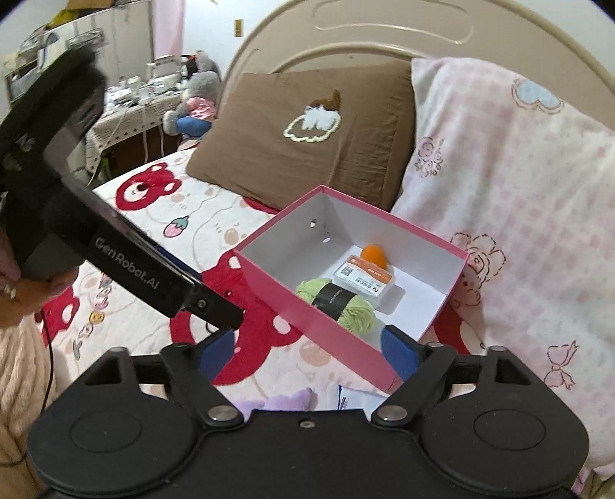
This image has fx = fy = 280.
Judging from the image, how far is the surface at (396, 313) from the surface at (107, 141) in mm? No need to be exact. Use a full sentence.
The direct distance between the surface at (396, 313) and the surface at (107, 141) works out to 1412 mm.
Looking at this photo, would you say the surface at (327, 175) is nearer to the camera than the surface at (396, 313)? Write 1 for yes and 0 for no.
0
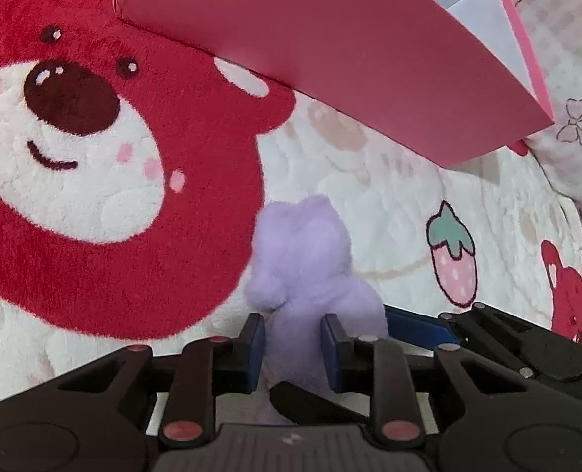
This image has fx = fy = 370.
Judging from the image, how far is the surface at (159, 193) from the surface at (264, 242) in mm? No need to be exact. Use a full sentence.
The direct distance between the surface at (159, 193) and the surface at (264, 242) works out to 56 mm.
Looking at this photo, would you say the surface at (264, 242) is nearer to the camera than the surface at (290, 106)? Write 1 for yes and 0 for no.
1
